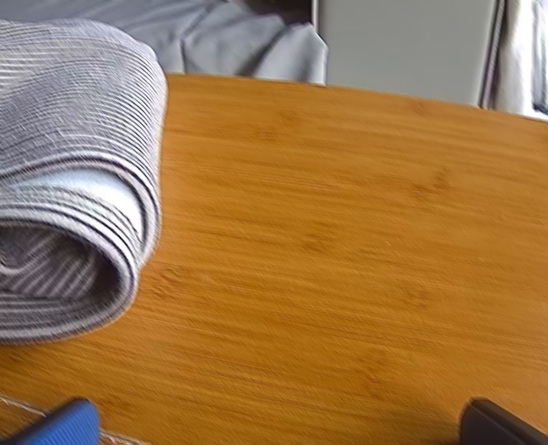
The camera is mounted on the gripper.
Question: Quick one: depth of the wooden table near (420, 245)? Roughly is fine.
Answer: The camera is 218 mm from the wooden table near (420, 245).

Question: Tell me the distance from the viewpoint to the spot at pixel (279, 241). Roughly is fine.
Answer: It's 220 mm away.

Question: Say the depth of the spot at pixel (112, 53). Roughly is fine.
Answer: I'd estimate 240 mm.

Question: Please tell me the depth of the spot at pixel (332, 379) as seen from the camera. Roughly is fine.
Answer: Somewhere near 164 mm.

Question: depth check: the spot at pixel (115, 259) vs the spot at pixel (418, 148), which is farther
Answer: The spot at pixel (418, 148), it's more distant.

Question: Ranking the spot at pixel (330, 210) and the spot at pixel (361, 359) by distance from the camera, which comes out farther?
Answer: Farther: the spot at pixel (330, 210)

